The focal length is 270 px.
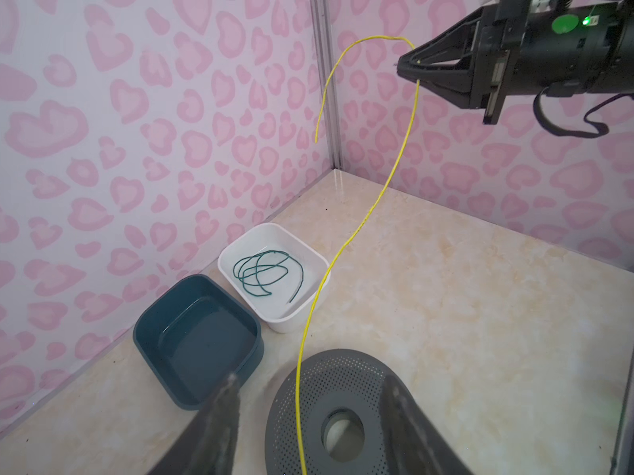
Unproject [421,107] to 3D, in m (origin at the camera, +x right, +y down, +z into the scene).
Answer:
(0.245, -0.289, 0.642)

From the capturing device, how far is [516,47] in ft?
0.663

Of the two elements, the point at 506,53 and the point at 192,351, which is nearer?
the point at 506,53

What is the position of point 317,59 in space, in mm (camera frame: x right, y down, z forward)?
(1, -445, 712)

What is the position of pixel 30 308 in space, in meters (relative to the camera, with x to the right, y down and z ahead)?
(-0.504, 0.116, 0.449)

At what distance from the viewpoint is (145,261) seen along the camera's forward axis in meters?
0.566

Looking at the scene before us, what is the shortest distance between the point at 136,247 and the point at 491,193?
803mm

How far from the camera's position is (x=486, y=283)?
0.519 m

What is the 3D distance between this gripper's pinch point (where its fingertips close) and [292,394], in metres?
0.319

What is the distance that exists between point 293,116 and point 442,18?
377mm

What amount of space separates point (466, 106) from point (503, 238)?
42.4cm

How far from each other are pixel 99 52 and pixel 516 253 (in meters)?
0.818

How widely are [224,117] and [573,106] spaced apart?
0.659 metres

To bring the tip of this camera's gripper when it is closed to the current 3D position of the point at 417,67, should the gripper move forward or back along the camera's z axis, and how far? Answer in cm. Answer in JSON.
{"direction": "forward", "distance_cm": 17.8}

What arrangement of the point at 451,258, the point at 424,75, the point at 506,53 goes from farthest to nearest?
the point at 451,258 > the point at 424,75 > the point at 506,53

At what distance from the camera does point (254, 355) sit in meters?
0.432

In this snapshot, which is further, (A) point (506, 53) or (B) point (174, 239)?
(B) point (174, 239)

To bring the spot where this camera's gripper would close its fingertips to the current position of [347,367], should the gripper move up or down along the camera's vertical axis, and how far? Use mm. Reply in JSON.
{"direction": "down", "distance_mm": 125}

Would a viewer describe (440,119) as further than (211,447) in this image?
Yes

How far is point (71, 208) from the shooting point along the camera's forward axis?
1.461 feet

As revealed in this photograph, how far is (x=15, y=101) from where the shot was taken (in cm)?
36.1

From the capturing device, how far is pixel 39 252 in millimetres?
432

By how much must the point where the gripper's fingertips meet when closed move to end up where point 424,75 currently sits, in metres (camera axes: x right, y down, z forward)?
(0.109, -0.200, 0.171)

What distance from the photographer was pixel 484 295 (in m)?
0.503

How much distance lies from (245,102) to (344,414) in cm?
61.0

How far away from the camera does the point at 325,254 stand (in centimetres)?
62.7

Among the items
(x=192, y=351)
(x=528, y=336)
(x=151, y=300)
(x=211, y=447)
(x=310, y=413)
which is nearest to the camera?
(x=211, y=447)
